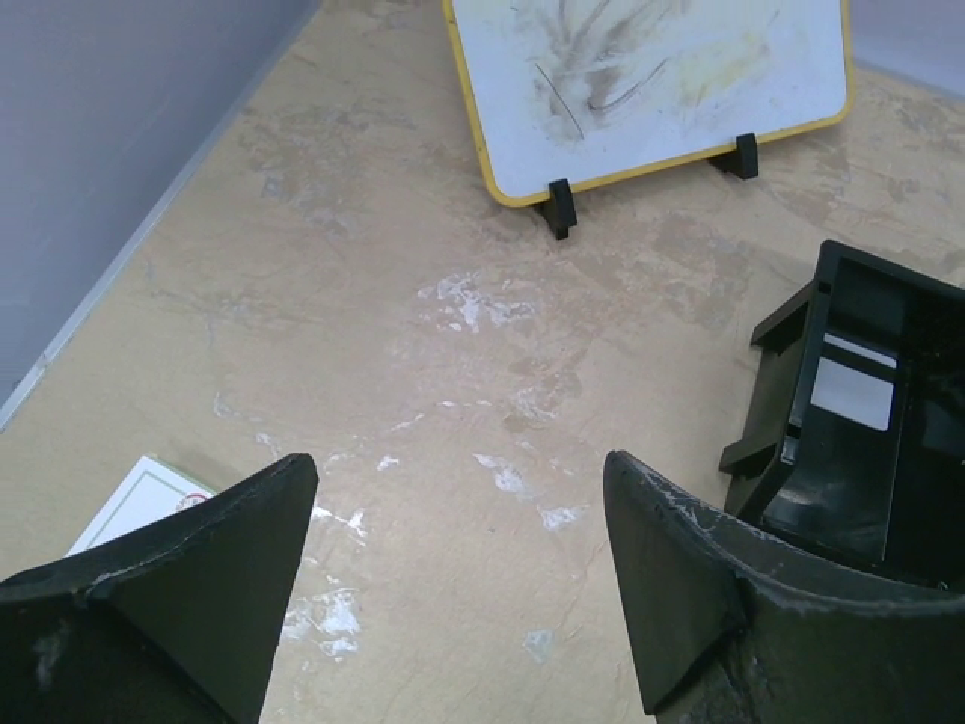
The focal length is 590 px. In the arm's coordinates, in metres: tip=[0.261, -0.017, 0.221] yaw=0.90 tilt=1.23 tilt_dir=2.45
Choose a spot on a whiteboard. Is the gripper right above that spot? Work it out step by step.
Whiteboard: pixel (591, 94)
Where the gripper would land: (452, 547)
Error right in the picture ~ 0.087 m
Error up in the picture ~ 0.282 m
Picture right, in the arm's axes = (cos(yaw), sin(yaw)) = (cos(0.90), sin(0.90)) = (0.622, 0.783)
Picture up, in the arm's axes = (-sin(yaw), cos(yaw)) = (-0.783, 0.622)
Move = error right * picture right + error up * picture up = 0.087 * (0.622, 0.783) + 0.282 * (-0.783, 0.622) = (-0.167, 0.244) m
New position = tip + move = (0.261, -0.017) + (-0.167, 0.244) = (0.094, 0.227) m
Length of the move = sqrt((-0.167)**2 + 0.244**2) = 0.296 m
Lined up (within 0.02 m)? 0.296 >= 0.02, so no
